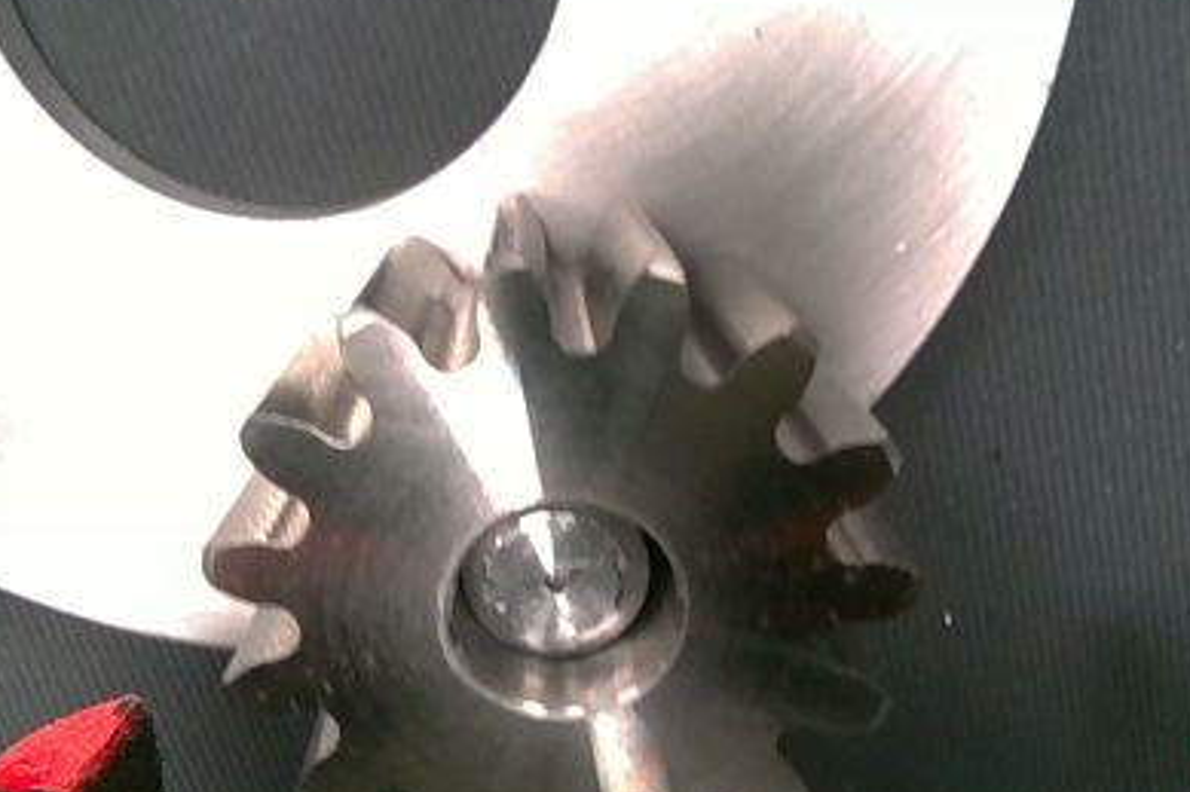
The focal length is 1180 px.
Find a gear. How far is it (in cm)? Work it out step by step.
Pixel: (555, 533)
Edges: (299, 358), (779, 742)
Size in pixels = √((779 - 299)² + (742 - 358)²) = 615 px
Real size ≈ 4.6 cm
Depth = focal length · real size / size in pixels = 1180 · 4.6 / 615 = 8.8 cm
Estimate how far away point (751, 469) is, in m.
0.082
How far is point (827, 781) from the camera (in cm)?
13.6
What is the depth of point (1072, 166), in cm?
11.3
